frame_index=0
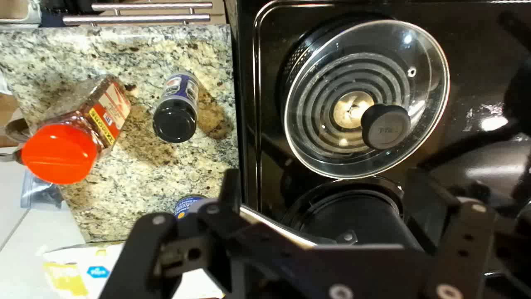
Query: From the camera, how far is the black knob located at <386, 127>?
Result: The camera is 31.8 cm from the black knob located at <386, 127>.
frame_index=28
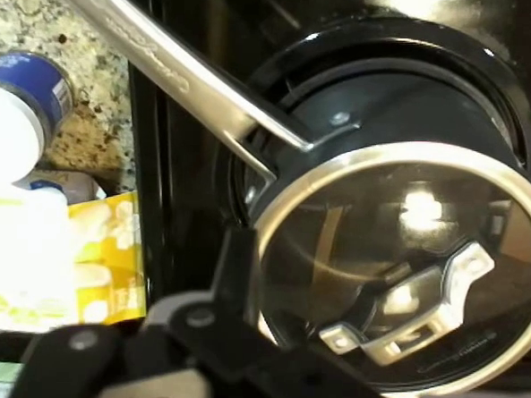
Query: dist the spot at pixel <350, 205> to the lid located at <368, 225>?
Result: Around 1.5 cm, point to point.
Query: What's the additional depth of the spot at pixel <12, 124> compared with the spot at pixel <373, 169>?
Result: 9.7 cm.
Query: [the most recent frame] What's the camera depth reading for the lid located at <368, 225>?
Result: Depth: 34.4 cm.
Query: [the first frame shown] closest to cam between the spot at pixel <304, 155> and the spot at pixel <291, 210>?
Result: The spot at pixel <304, 155>, I think.
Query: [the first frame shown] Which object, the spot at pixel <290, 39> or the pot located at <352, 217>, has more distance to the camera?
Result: The pot located at <352, 217> is further away.
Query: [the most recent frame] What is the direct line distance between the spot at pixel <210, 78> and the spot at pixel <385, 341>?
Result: Roughly 15.6 cm in a straight line.
